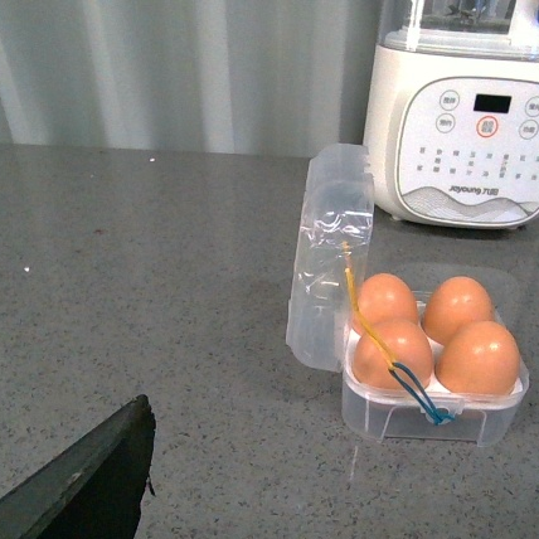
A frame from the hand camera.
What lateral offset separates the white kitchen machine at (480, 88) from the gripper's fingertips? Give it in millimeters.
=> Roughly 137 mm to the right.
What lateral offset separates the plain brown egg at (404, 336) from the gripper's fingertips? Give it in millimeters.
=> Roughly 40 mm to the right.
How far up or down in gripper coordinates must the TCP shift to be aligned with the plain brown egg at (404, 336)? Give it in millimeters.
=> The gripper should go 76 mm down.
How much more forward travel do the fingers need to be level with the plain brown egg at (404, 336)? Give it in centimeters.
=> Roughly 14.6 cm.
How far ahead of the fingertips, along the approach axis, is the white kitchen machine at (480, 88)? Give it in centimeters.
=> About 39.2 cm.
